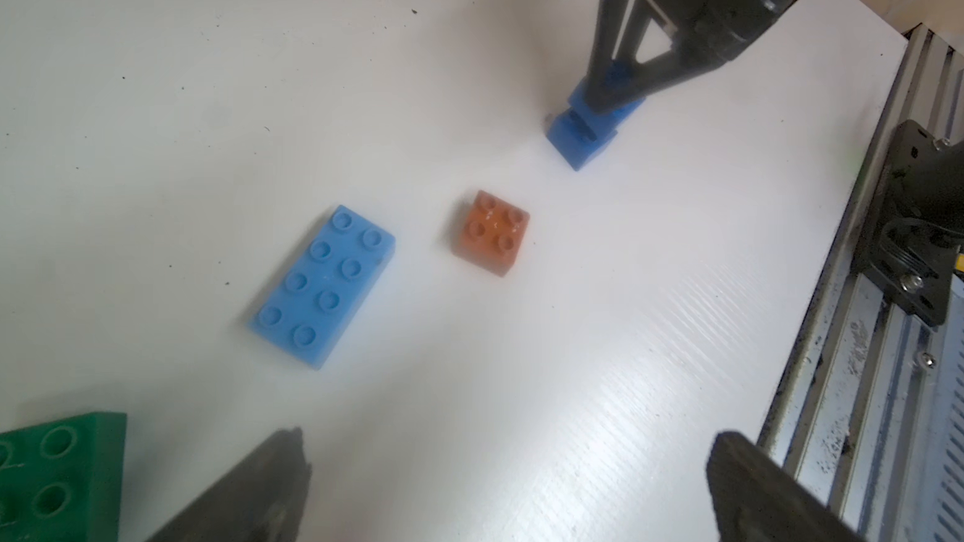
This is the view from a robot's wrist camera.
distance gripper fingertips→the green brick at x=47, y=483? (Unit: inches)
Approximately 6.3 inches.

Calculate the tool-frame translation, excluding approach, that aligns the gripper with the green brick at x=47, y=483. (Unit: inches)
5.9 inches left, then 1.8 inches down.

